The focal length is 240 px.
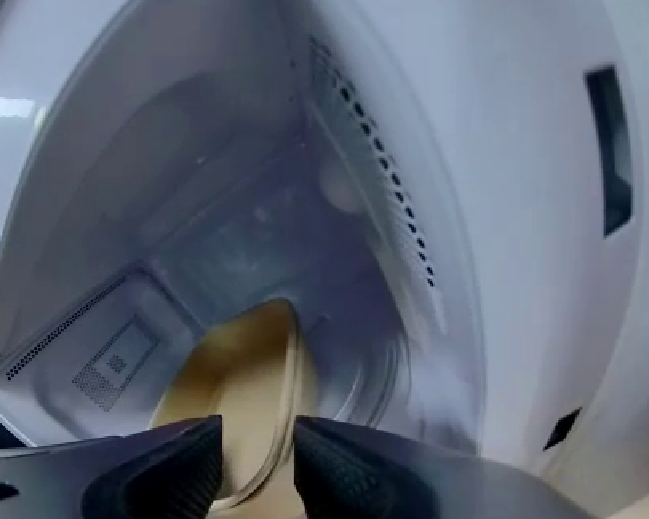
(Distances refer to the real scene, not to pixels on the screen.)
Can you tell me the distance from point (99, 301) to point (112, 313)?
1.19 inches

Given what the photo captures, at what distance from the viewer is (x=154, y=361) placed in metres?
0.268

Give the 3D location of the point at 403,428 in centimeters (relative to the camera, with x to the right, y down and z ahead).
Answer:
(5.5, 10.1, 13.2)

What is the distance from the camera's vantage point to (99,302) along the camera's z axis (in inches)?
8.44

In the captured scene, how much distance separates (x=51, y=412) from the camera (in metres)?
0.101

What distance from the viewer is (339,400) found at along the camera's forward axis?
16.5cm

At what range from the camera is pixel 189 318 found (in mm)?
346

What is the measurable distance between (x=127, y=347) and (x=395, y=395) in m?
0.328

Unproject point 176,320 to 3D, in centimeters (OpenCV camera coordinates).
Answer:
(-23.4, 9.3, 33.0)

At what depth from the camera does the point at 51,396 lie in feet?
0.365

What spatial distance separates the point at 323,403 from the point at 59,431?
9.75 inches

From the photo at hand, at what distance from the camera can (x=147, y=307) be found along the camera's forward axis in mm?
299

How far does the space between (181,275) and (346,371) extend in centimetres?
27.8

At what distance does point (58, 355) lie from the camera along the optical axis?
0.450ft

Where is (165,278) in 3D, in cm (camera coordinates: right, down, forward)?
(-24.4, 2.3, 32.2)

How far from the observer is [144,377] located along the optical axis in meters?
0.240
